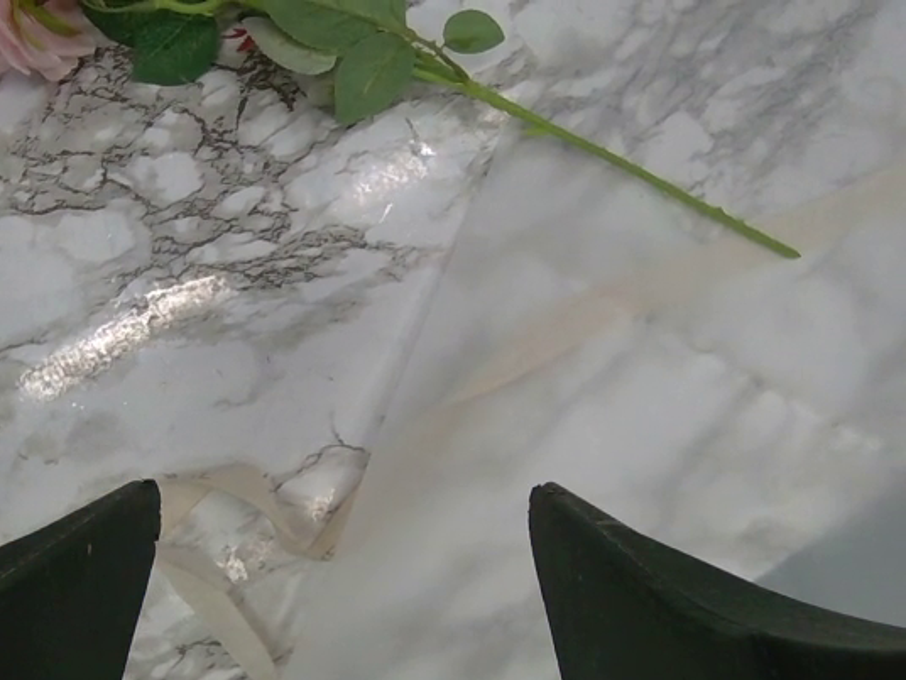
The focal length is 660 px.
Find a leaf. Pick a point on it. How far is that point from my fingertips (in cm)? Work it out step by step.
Where the fingertips would meet: pixel (341, 497), depth ≈ 14.9 cm
Leaf: pixel (374, 71), depth ≈ 28.2 cm
Ahead = object depth - fingertip depth = 28.2 - 14.9 = 13.3 cm
Right of the fingertips ≈ 0.8 cm
Down from the fingertips ≈ -16.5 cm
Straight-line distance = √(ahead² + right² + down²) = √(13.3² + 0.8² + (-16.5)²) = 21.2 cm
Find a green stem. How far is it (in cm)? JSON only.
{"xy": [463, 85], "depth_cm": 31.4}
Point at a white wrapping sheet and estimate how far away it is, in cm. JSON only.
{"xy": [712, 389], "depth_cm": 38.2}
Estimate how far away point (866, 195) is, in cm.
38.7
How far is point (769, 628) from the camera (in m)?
0.069
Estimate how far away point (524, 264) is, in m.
0.346
